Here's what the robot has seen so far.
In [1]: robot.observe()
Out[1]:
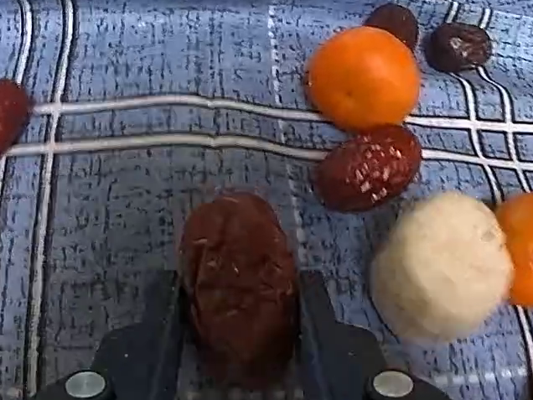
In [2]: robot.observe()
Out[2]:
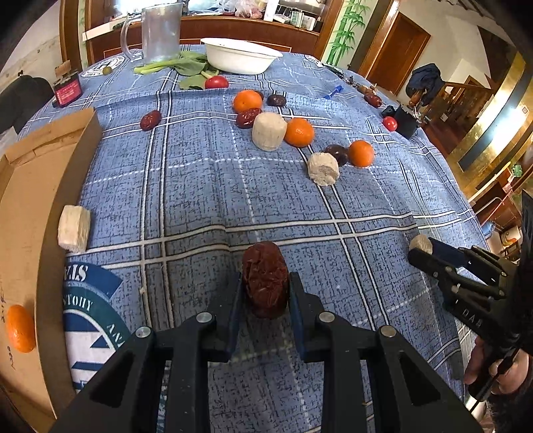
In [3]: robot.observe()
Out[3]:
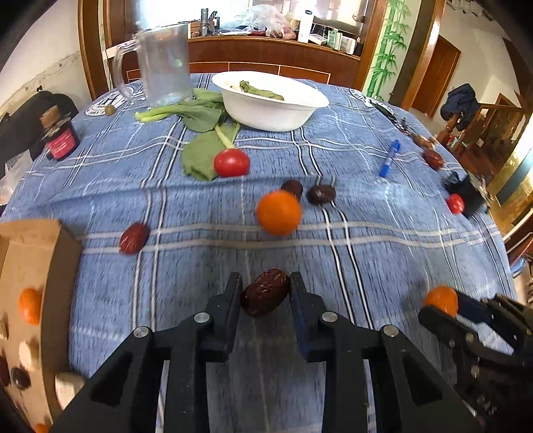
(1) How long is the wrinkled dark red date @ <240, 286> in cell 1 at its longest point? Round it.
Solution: About 2 inches
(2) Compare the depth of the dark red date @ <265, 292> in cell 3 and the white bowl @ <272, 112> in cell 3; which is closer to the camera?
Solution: The dark red date
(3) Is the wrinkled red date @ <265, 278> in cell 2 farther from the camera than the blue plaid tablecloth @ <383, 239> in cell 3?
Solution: No
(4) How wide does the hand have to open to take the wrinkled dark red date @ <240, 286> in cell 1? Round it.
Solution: About 1 inch
